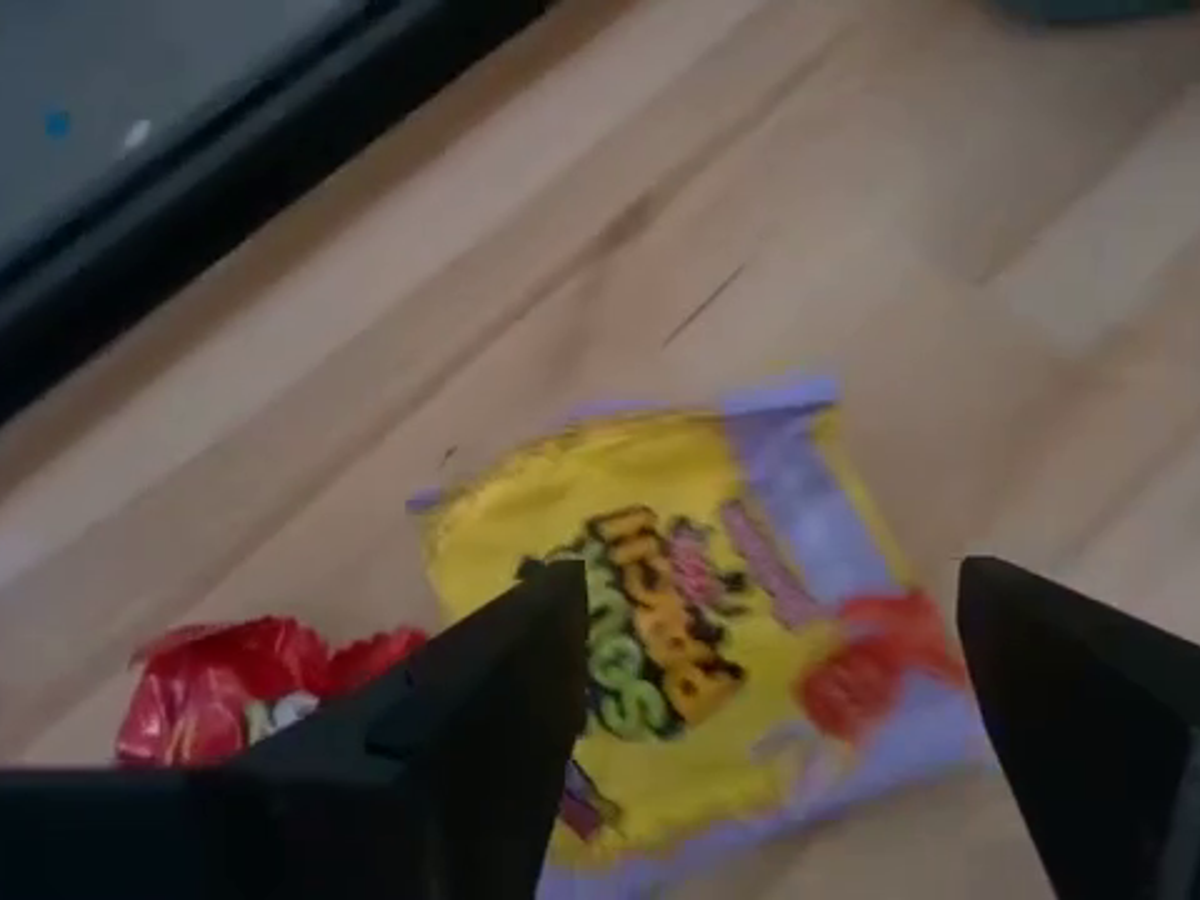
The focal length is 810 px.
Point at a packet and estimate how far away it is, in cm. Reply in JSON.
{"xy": [776, 688], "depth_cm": 12.9}
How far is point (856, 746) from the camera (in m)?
0.130
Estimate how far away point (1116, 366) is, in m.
0.156
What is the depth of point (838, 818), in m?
0.133
